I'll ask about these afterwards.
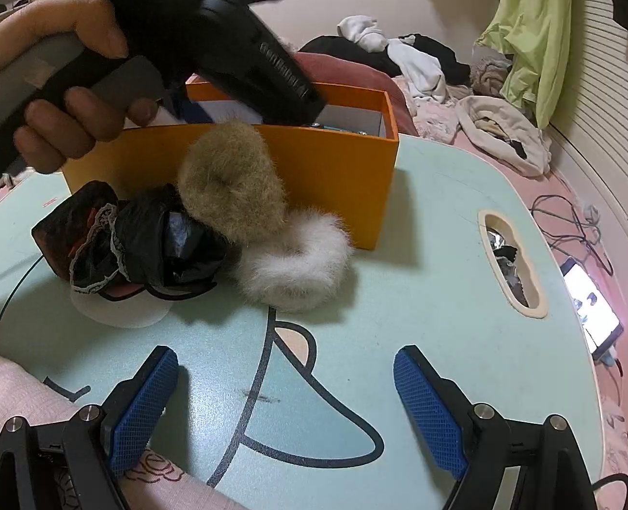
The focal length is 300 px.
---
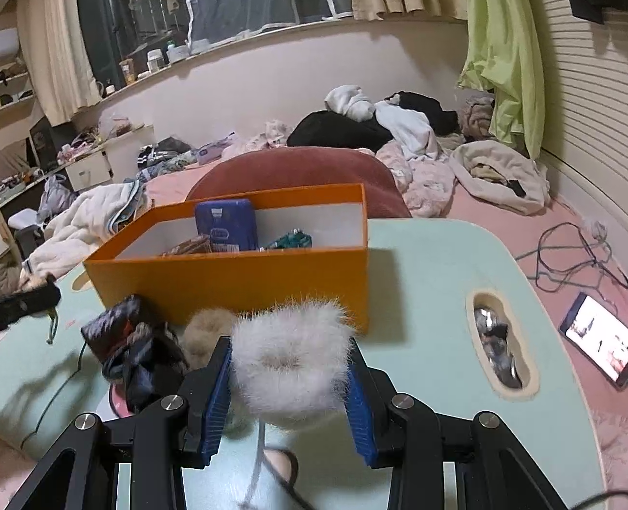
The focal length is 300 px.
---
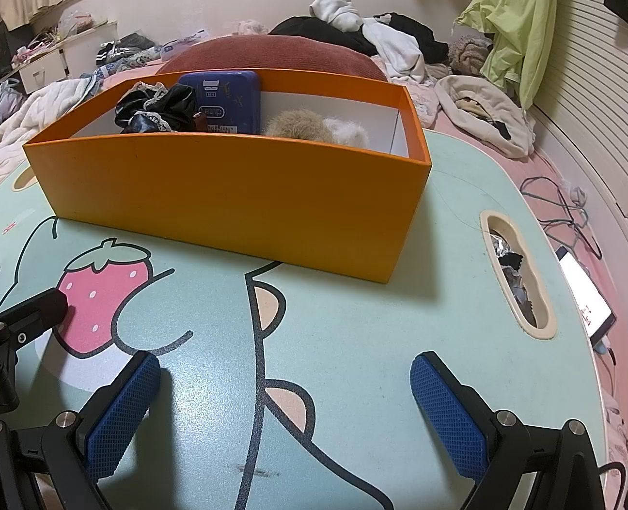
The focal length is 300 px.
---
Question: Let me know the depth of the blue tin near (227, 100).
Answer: 19.1 centimeters.

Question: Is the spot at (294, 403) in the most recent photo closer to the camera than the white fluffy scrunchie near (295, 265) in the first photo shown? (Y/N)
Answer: Y.

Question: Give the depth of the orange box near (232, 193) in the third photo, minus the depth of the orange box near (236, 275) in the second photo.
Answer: -5.3 centimeters.

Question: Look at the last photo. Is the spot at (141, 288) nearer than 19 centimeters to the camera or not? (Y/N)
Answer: Y.

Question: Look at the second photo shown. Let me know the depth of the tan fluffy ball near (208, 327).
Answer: 16.9 centimeters.

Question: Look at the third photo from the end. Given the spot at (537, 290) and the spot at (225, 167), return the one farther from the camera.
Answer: The spot at (537, 290).

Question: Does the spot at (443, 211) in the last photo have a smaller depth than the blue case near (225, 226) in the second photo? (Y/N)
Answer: Y.

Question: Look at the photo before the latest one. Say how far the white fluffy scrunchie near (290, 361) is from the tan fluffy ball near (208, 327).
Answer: 8.8 centimeters.

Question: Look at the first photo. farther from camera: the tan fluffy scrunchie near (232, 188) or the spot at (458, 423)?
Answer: The tan fluffy scrunchie near (232, 188).

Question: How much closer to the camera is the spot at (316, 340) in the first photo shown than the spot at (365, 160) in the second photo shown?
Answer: 28.9 centimeters.

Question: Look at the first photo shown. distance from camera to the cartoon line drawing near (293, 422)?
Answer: 10.0 centimeters.

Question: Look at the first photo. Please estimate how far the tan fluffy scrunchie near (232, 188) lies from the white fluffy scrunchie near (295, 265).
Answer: 4.1 centimeters.

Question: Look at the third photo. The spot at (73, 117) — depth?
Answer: 15.8 centimeters.

